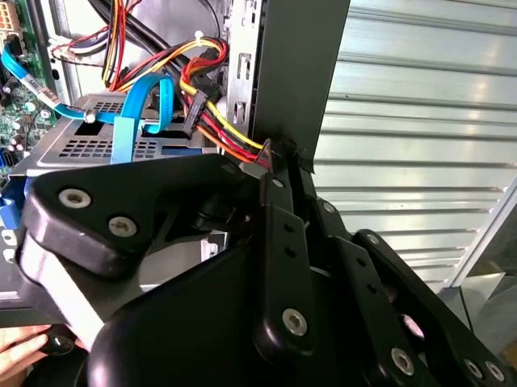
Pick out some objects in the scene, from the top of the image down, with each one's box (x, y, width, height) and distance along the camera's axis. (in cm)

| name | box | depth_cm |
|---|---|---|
| green circuit board | [0, 0, 56, 174] | 27.6 |
| red and yellow wire | [102, 0, 38, 91] | 22.2 |
| black cable connector | [4, 35, 19, 23] | 23.6 |
| blue flat cable | [1, 44, 173, 89] | 22.8 |
| blue flat cable | [111, 73, 63, 91] | 13.2 |
| black cable connector | [183, 90, 25, 45] | 15.0 |

